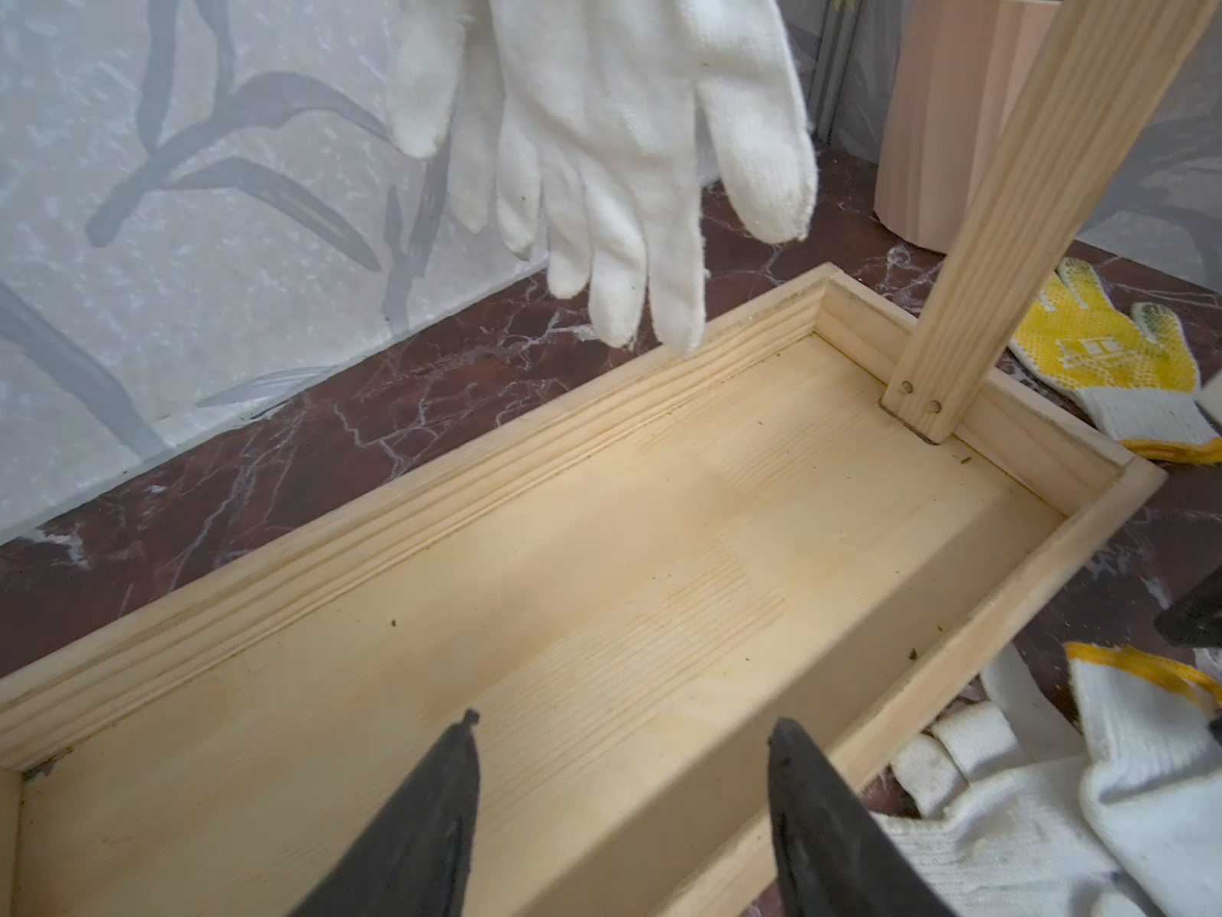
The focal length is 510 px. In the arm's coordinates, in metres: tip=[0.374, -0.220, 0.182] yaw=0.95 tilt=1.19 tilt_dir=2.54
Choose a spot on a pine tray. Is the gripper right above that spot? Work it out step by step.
Pine tray: at (605, 554)
Spot straight below the gripper: (637, 853)
Gap right in the image ~ -0.016 m
Gap up in the image ~ 0.136 m
Image right, in the arm's axes = (cos(yaw), sin(yaw)) = (cos(0.95), sin(0.95)) = (0.582, 0.813)
Image up, in the arm's axes = (-sin(yaw), cos(yaw)) = (-0.813, 0.582)
Move = gap right * image right + gap up * image up = -0.016 * (0.582, 0.813) + 0.136 * (-0.813, 0.582) = (-0.120, 0.066) m
Target = tip + move = (0.374, -0.220) + (-0.120, 0.066) = (0.254, -0.154) m
Distance to move = sqrt((-0.120)**2 + 0.066**2) = 0.137 m
Lined up (within 0.02 m)? 0.137 >= 0.02, so no
